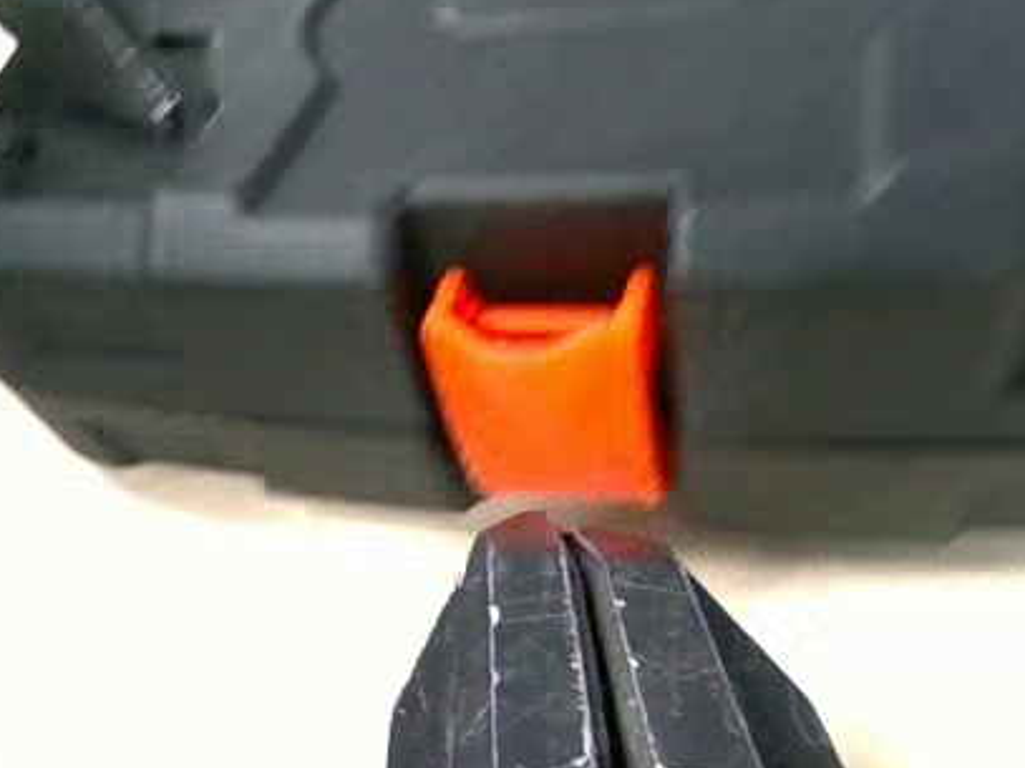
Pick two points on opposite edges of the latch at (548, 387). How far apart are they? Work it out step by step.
Actual size ≈ 2.9 cm
Edges: (432, 389), (661, 386)
Size in pixels = √((661 - 432)² + (389 - 386)²) = 229 px
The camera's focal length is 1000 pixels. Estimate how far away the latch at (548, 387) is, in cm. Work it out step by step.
Distance from the camera = focal length × actual size / size in pixels = 1000 × 2.9 / 229 = 12.7 cm
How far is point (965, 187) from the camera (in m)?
0.108
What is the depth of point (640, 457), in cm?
12.6
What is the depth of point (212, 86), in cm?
15.2
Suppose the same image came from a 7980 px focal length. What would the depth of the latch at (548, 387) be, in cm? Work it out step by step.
Distance from the camera = focal length × actual size / size in pixels = 7980 × 2.9 / 229 = 101.1 cm
